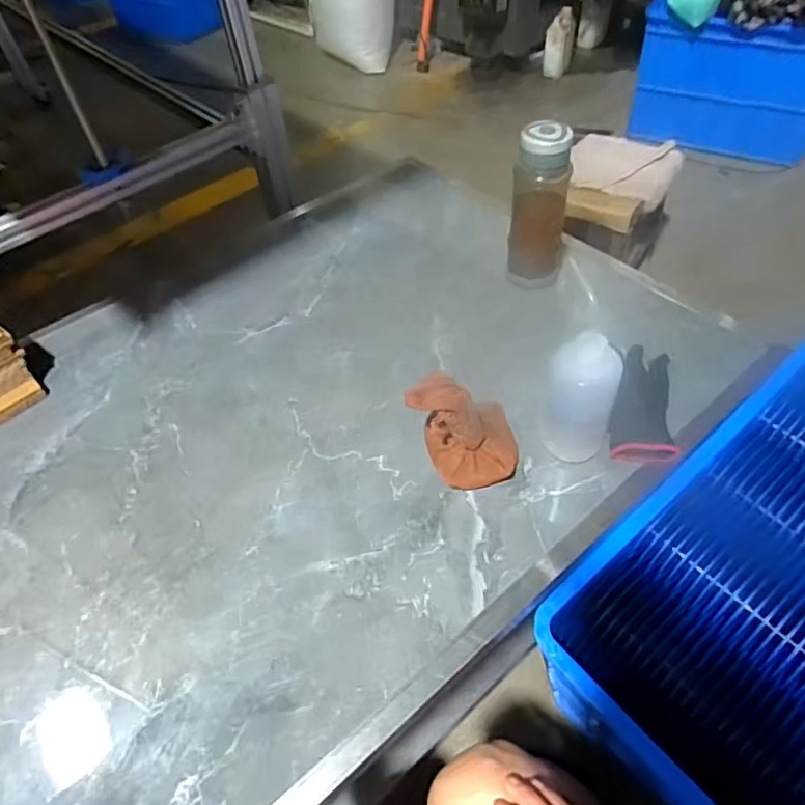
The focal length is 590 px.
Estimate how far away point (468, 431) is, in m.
0.61
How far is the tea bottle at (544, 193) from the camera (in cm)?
83.3
